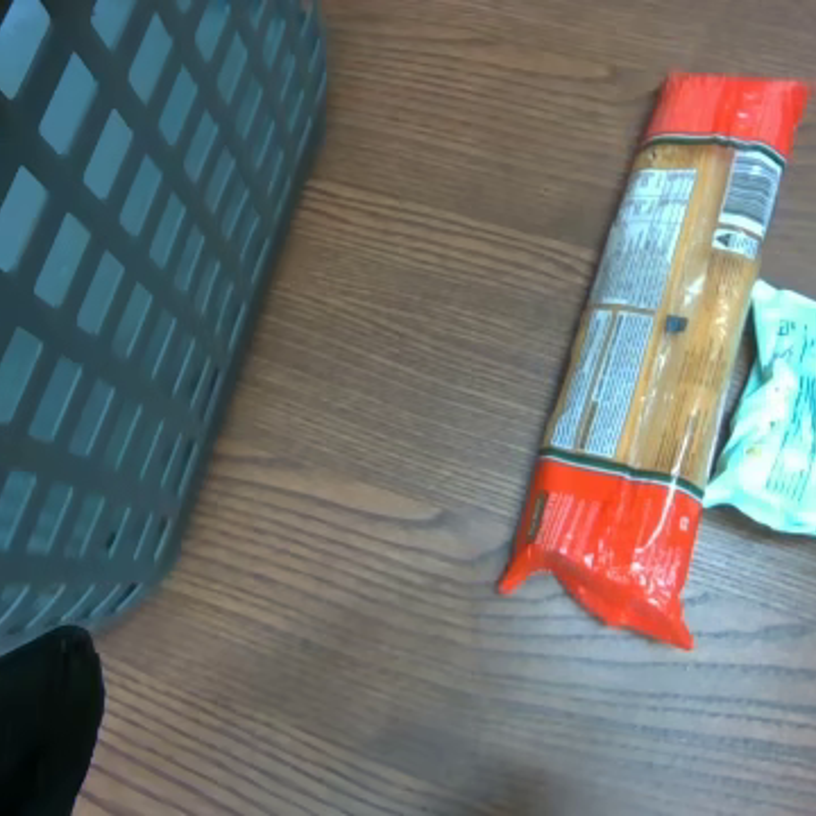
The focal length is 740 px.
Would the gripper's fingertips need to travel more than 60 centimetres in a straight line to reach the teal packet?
Nope
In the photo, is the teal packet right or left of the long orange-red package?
right
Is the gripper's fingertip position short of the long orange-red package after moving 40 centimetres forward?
Nope
